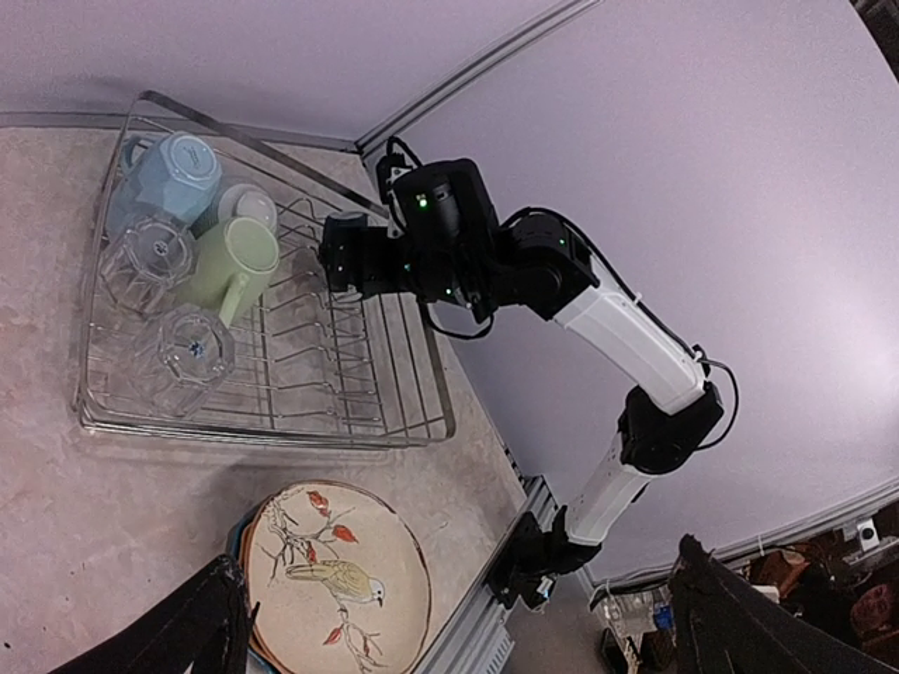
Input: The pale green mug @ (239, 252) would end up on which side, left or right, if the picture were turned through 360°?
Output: left
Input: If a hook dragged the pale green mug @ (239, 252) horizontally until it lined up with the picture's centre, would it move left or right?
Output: right
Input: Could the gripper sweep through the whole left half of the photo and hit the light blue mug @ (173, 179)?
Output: yes
